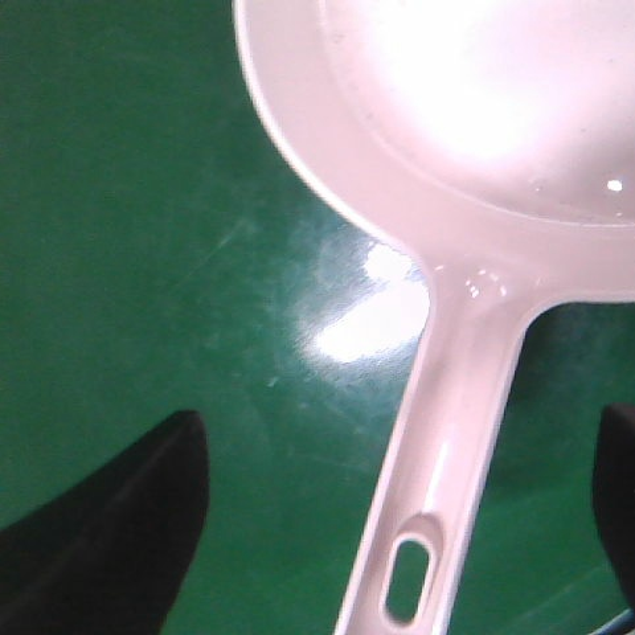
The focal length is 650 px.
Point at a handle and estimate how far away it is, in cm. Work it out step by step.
Location: (429, 488)
Edges: (390, 446), (486, 471)
Size in the image = √((486 - 390)² + (471 - 446)²) = 99 px
Physical size ≈ 2.8 cm
Distance from the camera = focal length · physical size / size in the image = 650 · 2.8 / 99 = 18.4 cm
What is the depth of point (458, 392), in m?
0.186
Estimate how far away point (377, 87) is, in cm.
24.6
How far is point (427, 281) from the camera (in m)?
0.182
